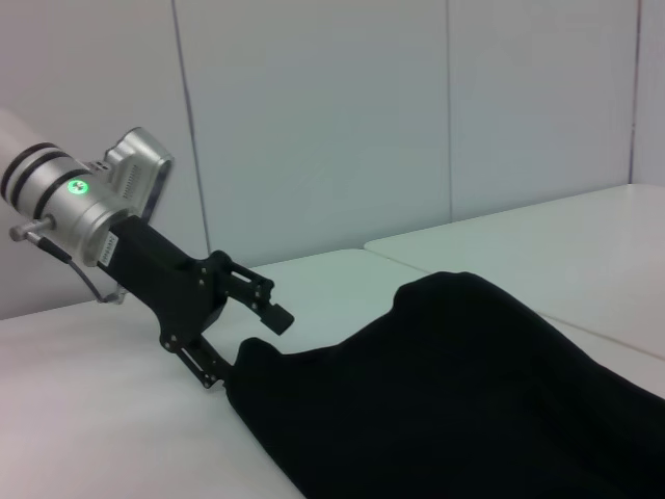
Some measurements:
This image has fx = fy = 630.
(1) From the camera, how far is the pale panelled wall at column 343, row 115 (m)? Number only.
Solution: 0.852
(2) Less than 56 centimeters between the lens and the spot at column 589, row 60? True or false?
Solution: false
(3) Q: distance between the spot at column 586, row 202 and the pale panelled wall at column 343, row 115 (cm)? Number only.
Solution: 46.3
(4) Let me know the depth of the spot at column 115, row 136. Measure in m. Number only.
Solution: 0.720
